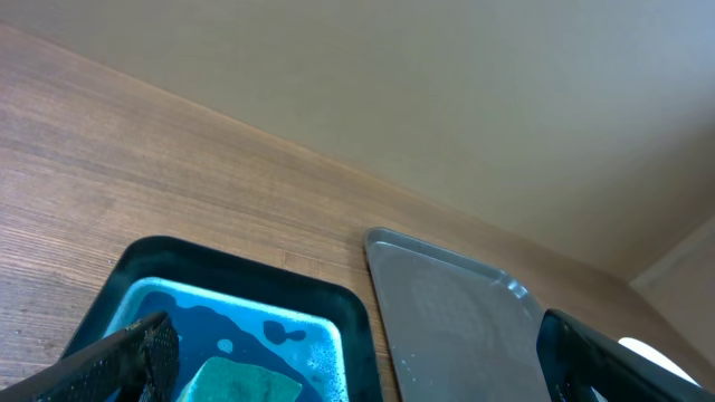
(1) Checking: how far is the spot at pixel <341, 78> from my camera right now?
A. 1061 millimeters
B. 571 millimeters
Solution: B
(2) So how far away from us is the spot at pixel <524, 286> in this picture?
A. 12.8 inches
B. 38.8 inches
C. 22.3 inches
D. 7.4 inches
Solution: C
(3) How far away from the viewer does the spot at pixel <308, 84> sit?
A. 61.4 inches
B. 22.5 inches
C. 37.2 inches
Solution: B
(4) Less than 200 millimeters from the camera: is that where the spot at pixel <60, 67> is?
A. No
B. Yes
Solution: A
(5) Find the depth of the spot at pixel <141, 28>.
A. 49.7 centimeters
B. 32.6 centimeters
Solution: A
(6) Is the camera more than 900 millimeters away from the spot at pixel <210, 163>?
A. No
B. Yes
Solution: A
